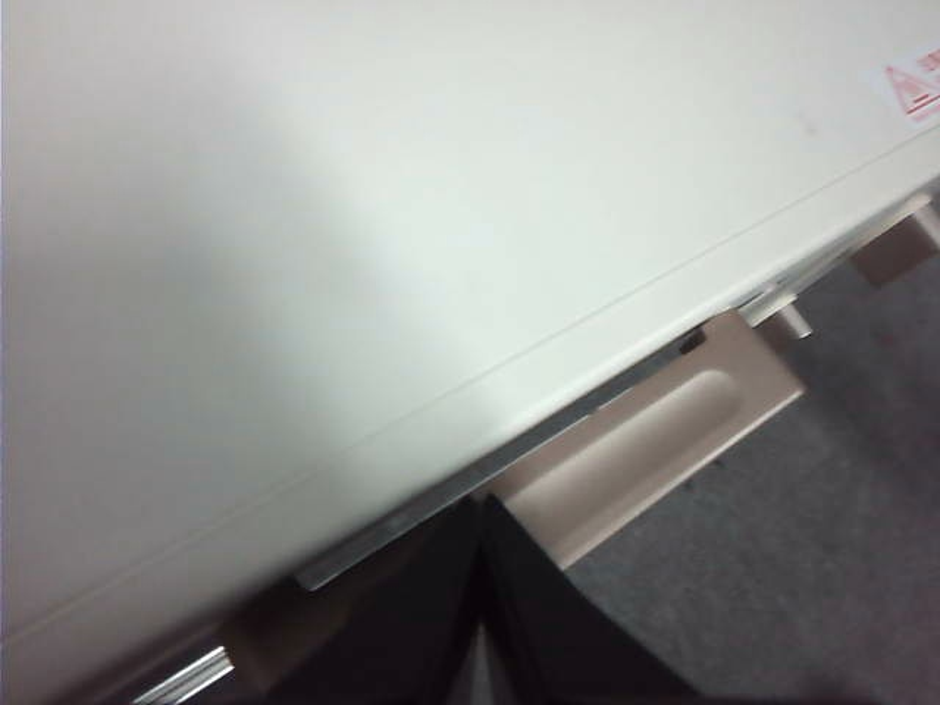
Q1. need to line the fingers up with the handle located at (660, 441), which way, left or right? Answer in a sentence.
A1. To reach the handle located at (660, 441), the hand has to go right.

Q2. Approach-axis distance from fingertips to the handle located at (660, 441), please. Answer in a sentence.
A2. Depth-wise, along the approach, the handle located at (660, 441) lies in front of the fingers by 2.1 cm.

